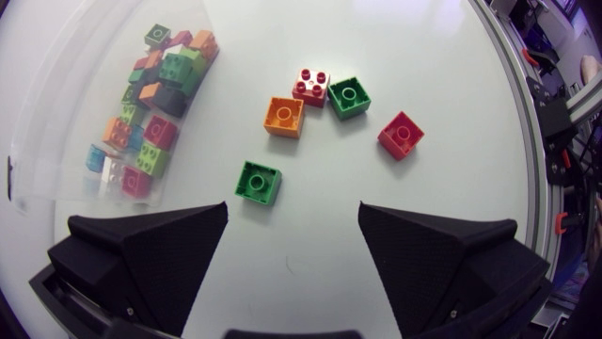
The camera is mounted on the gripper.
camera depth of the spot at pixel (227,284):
0.18 metres
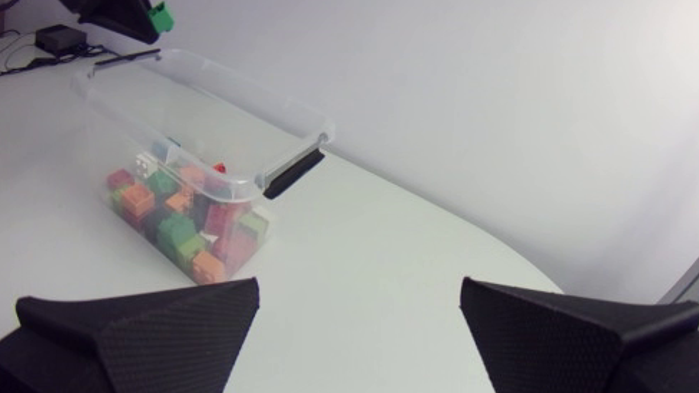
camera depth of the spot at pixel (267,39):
0.62 metres
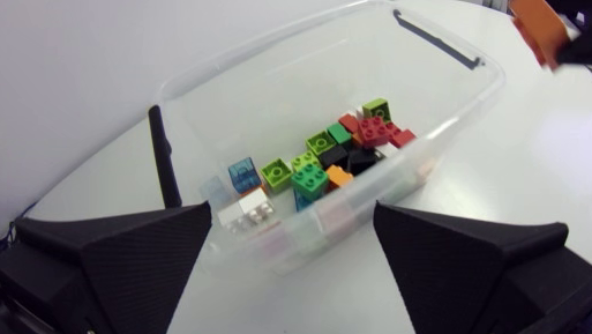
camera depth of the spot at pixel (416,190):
0.31 metres
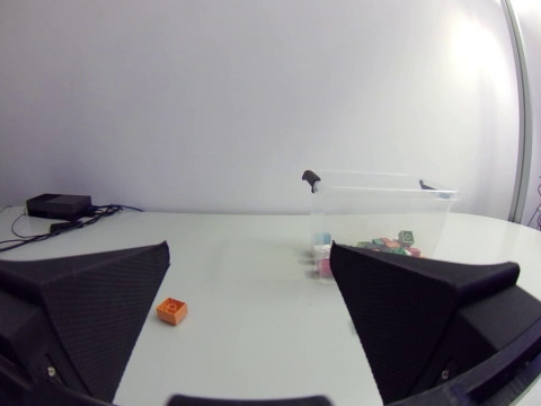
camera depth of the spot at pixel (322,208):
0.39 metres
